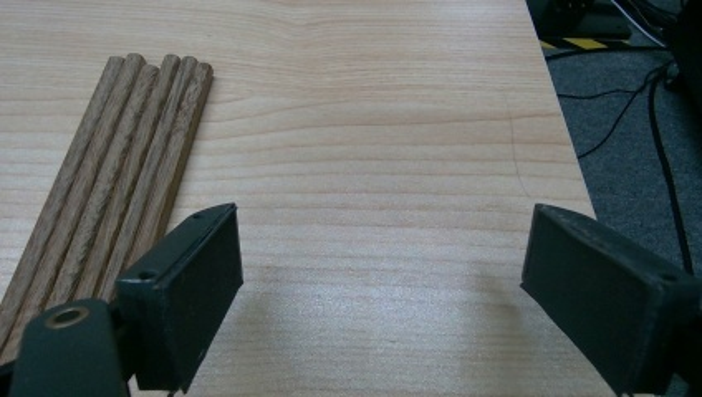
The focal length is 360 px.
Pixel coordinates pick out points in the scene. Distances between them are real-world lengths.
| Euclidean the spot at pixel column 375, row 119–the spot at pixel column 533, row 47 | 9 cm |
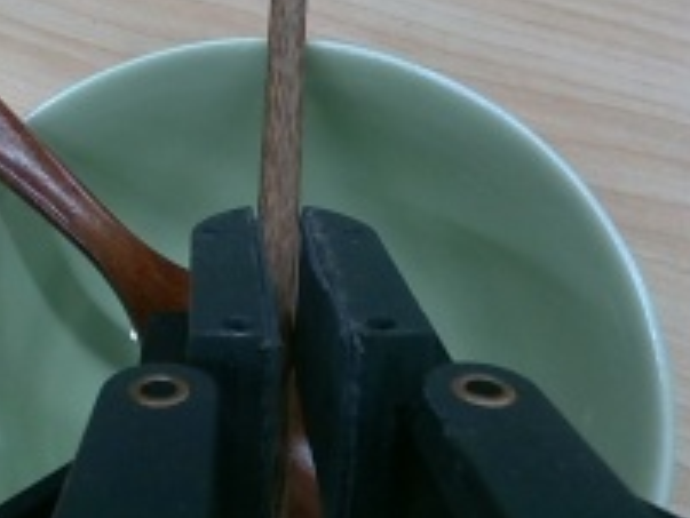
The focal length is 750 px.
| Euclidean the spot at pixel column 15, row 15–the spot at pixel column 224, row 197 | 12 cm |
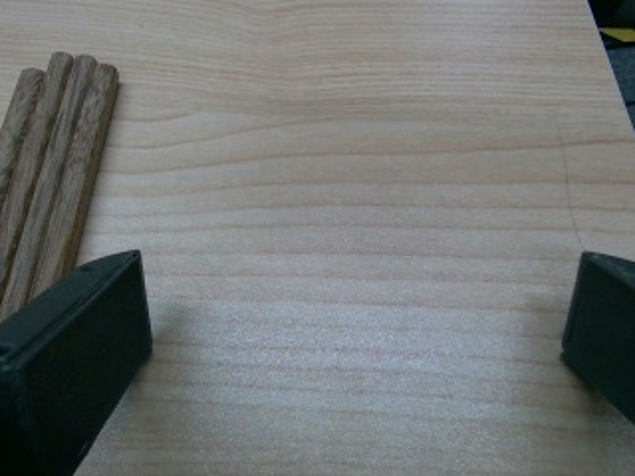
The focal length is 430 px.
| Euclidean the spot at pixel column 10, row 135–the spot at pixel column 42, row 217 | 3 cm |
